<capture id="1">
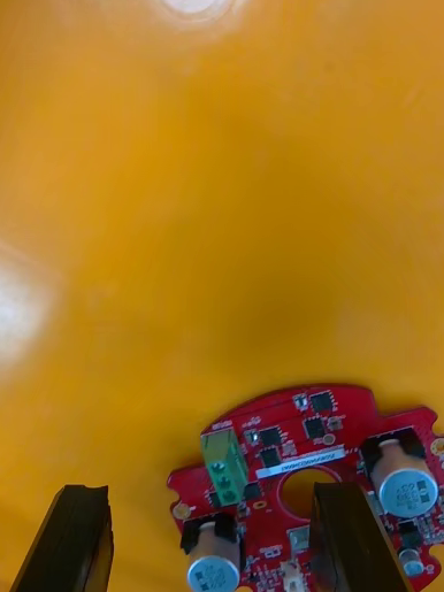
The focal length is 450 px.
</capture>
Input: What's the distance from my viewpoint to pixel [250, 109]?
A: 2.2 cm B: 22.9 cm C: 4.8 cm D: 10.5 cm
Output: D
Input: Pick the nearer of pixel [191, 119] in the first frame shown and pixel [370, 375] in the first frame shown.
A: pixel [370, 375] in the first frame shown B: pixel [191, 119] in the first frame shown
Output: B
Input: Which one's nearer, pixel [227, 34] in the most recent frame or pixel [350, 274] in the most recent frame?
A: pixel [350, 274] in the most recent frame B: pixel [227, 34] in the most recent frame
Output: B
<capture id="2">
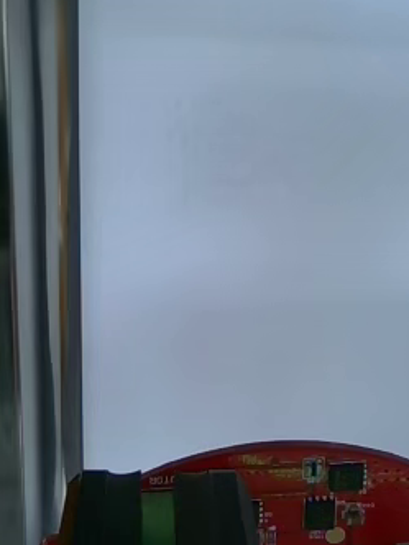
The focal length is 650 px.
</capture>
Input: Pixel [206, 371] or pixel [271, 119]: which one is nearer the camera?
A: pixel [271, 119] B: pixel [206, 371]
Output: A
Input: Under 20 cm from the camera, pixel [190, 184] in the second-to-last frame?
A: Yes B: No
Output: A
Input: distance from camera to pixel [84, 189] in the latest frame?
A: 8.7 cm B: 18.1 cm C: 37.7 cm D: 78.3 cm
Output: B
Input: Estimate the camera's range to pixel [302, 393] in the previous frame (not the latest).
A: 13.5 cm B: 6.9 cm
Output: A
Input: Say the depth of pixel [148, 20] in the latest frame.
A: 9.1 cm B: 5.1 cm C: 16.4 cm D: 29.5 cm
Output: C
